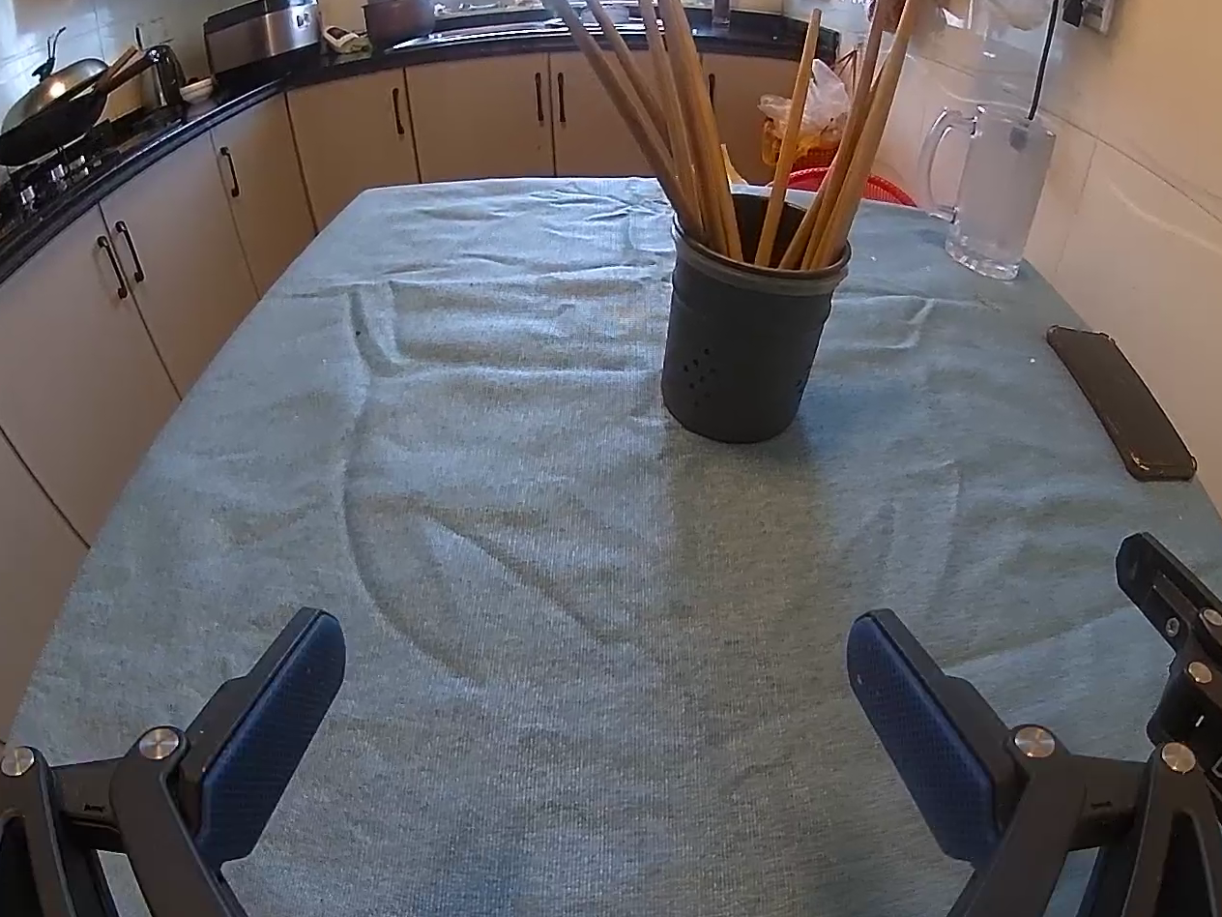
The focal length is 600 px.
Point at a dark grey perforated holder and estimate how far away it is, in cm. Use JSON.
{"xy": [743, 348], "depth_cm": 25.3}
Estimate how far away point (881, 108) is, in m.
0.215
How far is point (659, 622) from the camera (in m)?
0.223
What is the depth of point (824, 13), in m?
1.164
